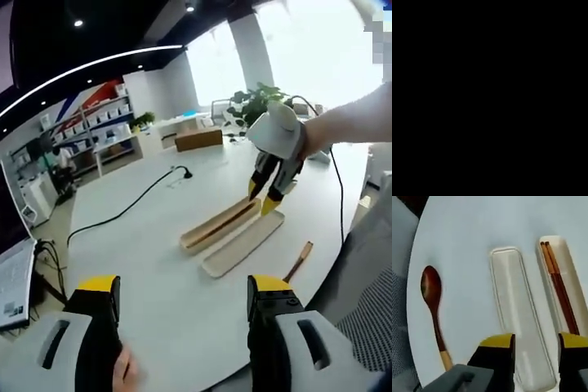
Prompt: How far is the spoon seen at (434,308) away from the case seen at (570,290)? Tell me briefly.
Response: ~21.8 centimeters

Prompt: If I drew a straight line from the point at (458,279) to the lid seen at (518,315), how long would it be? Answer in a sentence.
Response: The distance is about 11.1 centimeters.

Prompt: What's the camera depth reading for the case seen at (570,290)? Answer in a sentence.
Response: It's about 20.1 centimeters away.

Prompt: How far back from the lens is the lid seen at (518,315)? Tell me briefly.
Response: About 20.8 centimeters.

